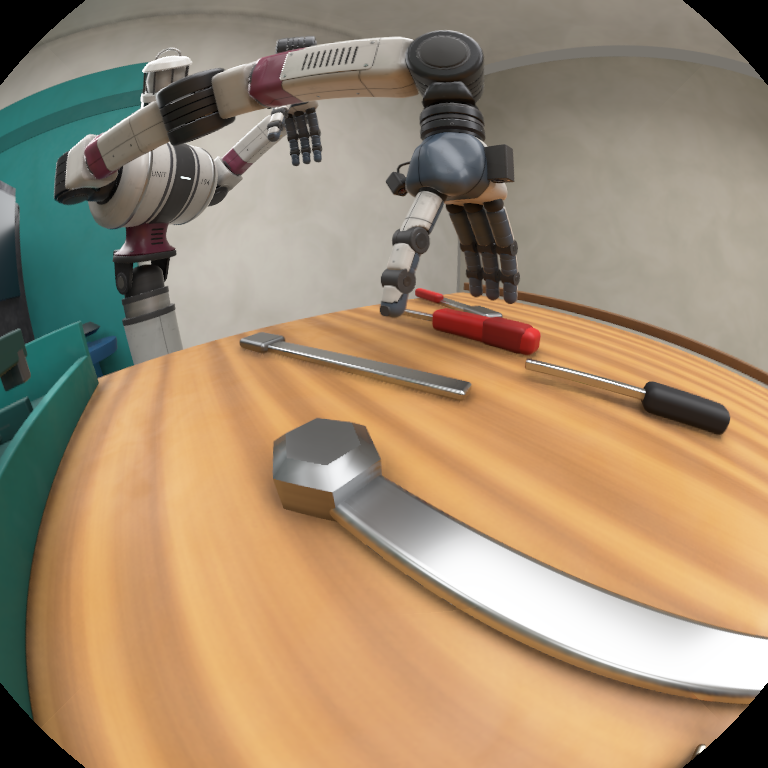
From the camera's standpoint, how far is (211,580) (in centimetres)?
7.5

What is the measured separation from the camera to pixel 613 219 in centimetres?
148.3

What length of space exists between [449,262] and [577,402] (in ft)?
9.20

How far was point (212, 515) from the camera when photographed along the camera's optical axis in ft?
0.34

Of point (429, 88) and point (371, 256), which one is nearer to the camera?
point (429, 88)

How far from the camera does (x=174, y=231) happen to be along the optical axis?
3.894ft

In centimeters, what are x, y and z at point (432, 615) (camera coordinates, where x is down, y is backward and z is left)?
(7.1, -7.0, -1.5)

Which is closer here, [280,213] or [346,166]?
[280,213]

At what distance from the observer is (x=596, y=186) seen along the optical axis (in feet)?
4.82

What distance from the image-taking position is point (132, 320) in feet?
1.74

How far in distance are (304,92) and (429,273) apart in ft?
8.21

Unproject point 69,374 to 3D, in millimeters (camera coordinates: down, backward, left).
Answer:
(-9, -158, 291)

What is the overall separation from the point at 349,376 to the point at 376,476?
0.12m

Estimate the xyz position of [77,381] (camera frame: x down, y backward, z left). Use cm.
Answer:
(-0.2, -17.3, 29.8)

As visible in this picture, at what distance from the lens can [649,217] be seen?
4.080 feet

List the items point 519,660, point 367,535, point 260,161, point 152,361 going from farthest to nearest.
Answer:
1. point 260,161
2. point 152,361
3. point 367,535
4. point 519,660

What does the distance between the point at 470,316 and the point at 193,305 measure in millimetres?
1690

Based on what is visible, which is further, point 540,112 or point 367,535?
point 540,112

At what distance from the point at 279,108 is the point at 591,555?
1.957ft

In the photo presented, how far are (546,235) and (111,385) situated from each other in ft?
8.95

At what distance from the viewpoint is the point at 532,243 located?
2.11 meters

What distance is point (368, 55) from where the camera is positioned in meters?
0.15

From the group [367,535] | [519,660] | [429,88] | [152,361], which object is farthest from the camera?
[152,361]
